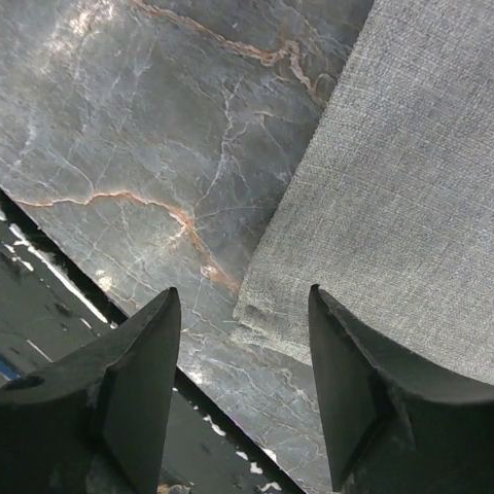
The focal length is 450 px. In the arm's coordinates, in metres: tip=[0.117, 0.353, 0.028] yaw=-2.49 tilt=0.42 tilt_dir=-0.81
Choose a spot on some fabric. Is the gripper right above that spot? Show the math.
Fabric: at (483, 213)
Spot straight below the gripper: (247, 265)
Offset right in the image ~ 0.081 m
Offset up in the image ~ 0.024 m
Image right, in the arm's axes = (cos(yaw), sin(yaw)) = (cos(-2.49), sin(-2.49)) = (-0.795, -0.606)
Image up, in the arm's axes = (-sin(yaw), cos(yaw)) = (0.606, -0.795)
Move = offset right * image right + offset up * image up = 0.081 * (-0.795, -0.606) + 0.024 * (0.606, -0.795) = (-0.050, -0.068) m
Target = tip + move = (0.117, 0.353) + (-0.050, -0.068) = (0.067, 0.285) m
Distance to move = sqrt((-0.050)**2 + (-0.068)**2) = 0.084 m
Lined up (within 0.02 m)? 0.084 >= 0.02, so no
